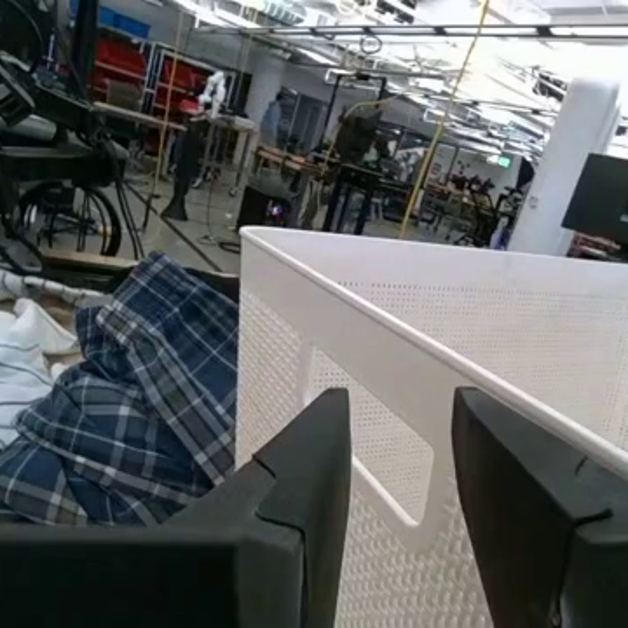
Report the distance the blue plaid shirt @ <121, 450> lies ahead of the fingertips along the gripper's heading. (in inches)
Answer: ~7.3 in
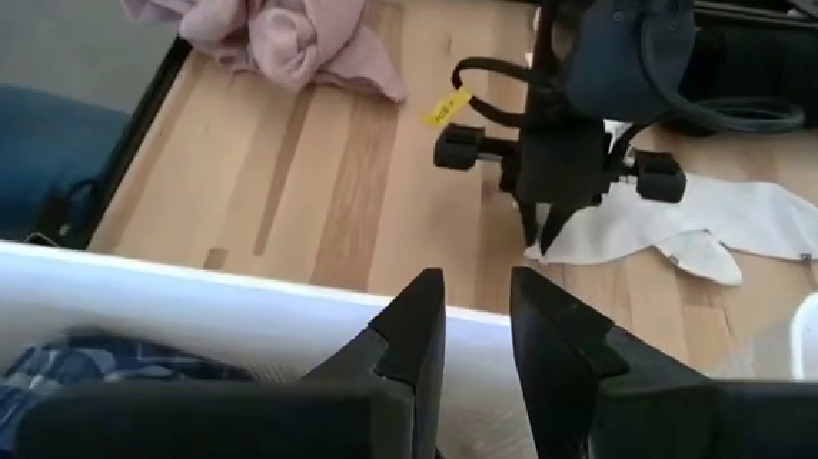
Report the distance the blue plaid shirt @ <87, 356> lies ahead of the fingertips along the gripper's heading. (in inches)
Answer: ~1.9 in
